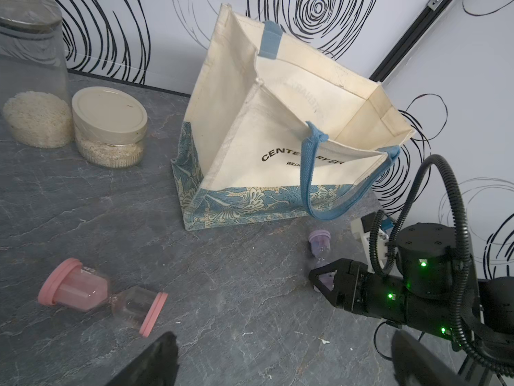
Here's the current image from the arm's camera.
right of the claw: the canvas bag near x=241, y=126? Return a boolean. False
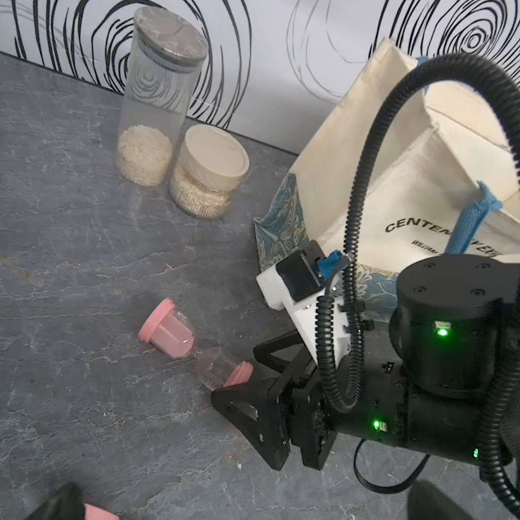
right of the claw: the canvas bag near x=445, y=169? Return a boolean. True
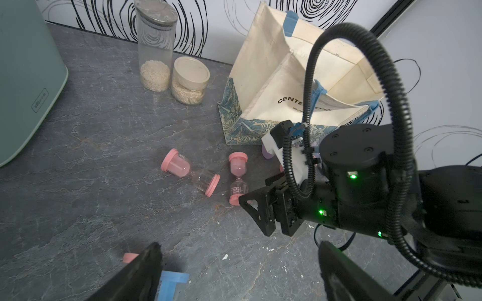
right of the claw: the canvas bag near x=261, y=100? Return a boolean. True
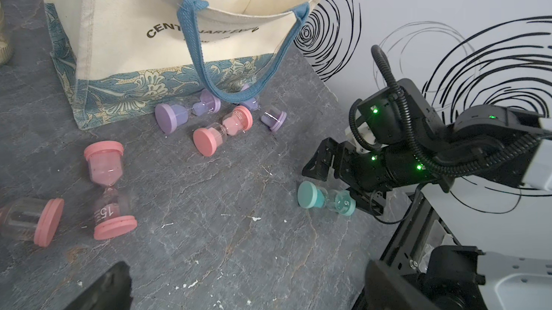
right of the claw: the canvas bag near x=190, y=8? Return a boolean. False
